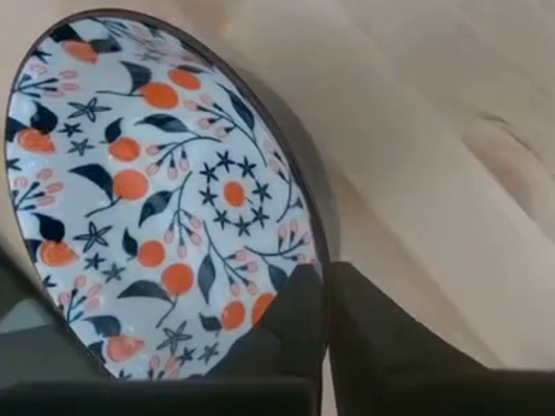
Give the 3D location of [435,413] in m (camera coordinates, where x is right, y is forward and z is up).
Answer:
(0.016, 0.047, -0.021)

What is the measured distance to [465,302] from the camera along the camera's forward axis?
18.1 centimetres

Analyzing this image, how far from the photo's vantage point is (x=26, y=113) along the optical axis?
0.503 feet

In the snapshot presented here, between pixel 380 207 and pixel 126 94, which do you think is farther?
pixel 380 207

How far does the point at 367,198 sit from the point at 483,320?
6.7 centimetres

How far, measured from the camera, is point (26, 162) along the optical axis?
0.523 ft

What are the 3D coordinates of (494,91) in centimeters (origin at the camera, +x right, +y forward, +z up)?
(7.2, 15.0, 3.9)

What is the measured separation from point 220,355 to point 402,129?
103 millimetres

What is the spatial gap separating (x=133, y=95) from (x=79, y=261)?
2.52 inches

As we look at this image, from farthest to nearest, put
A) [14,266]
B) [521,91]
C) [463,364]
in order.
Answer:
1. [14,266]
2. [521,91]
3. [463,364]

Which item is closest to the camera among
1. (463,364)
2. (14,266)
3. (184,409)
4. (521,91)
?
(184,409)

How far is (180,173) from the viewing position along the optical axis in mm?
169

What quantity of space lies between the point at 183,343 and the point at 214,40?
0.385 ft

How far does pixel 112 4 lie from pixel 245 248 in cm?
12.2

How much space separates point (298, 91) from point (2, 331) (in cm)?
25.6

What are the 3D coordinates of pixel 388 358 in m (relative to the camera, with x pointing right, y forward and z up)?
(0.015, 0.063, -0.021)

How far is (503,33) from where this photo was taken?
144mm

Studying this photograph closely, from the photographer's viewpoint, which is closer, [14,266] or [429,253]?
[429,253]

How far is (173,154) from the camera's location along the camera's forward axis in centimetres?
16.6

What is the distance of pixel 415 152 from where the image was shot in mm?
168

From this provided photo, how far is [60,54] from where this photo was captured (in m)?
0.14

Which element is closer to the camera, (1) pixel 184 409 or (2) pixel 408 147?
(1) pixel 184 409

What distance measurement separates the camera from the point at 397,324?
73mm
